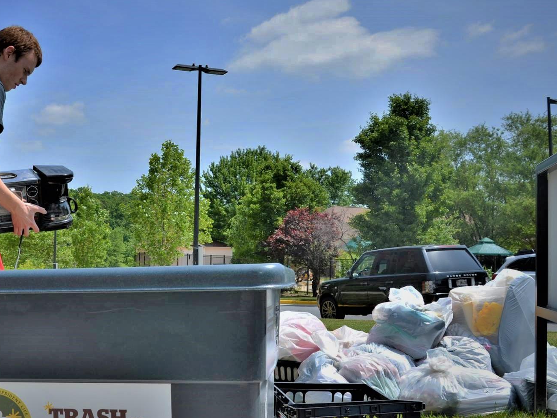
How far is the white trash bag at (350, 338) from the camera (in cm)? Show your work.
Endpoints: (332, 331), (365, 342)
Real size ≈ 32.5 cm
Apparent size = √((365 − 332)² + (342 − 331)²) = 35 px
Focal length ≈ 630 px
Distance from the camera = focal length × real size / apparent size = 630 × 32.5 / 35 = 585.0 cm
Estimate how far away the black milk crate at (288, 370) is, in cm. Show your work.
Endpoints: (274, 371), (297, 370)
Real size ≈ 18.4 cm
Apparent size = √((297 − 274)² + (371 − 370)²) = 23 px
Distance from the camera = focal length × real size / apparent size = 630 × 18.4 / 23 = 504.0 cm
